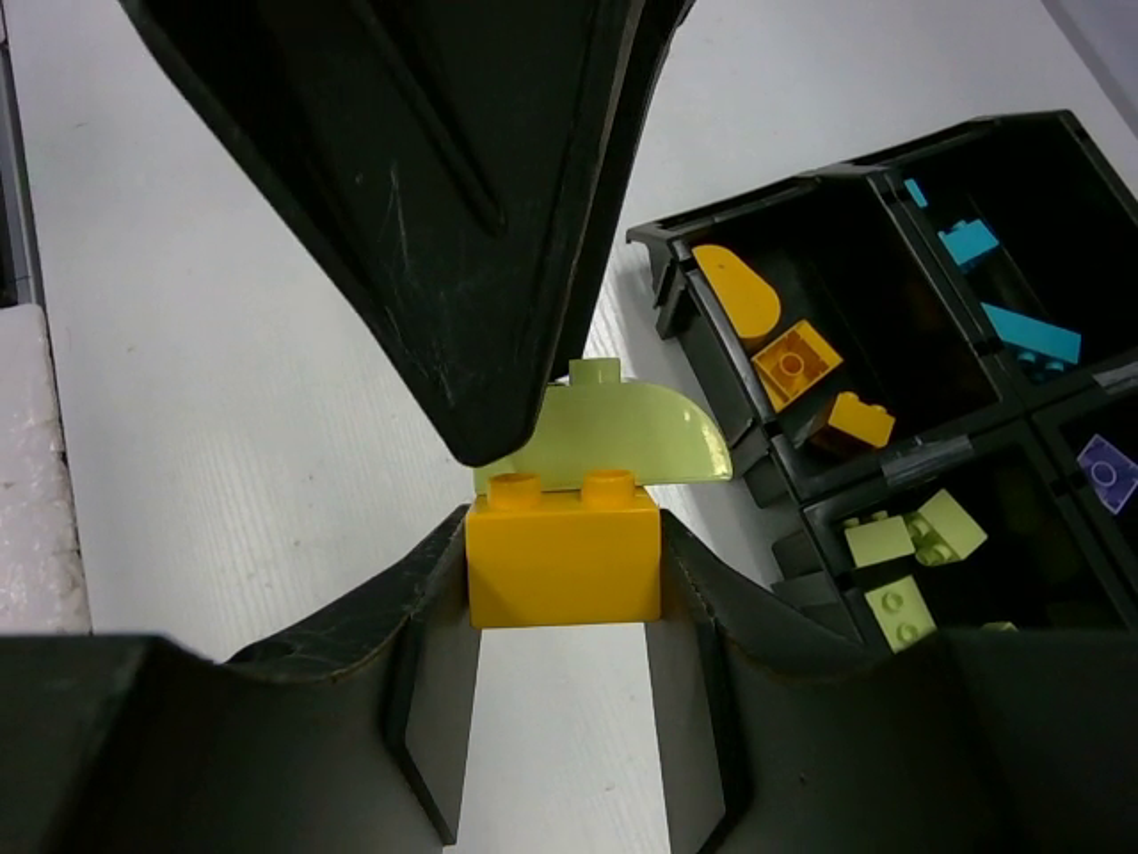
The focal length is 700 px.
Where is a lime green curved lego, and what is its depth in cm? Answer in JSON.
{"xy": [598, 422], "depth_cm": 12.9}
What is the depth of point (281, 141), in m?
0.09
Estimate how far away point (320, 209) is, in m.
0.10
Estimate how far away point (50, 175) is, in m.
0.43
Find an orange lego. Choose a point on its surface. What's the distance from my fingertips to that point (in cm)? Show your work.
Where the fingertips would meet: pixel (563, 522), depth ≈ 14.9 cm
Orange lego: pixel (555, 559), depth ≈ 11.3 cm
Ahead = object depth - fingertip depth = 11.3 - 14.9 = -3.6 cm
Right of the fingertips ≈ -0.1 cm
Down from the fingertips ≈ 0.1 cm
Straight-line distance = √(ahead² + right² + down²) = √((-3.6)² + (-0.1)² + 0.1²) = 3.6 cm
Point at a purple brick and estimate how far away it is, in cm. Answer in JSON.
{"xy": [1112, 472], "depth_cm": 36.6}
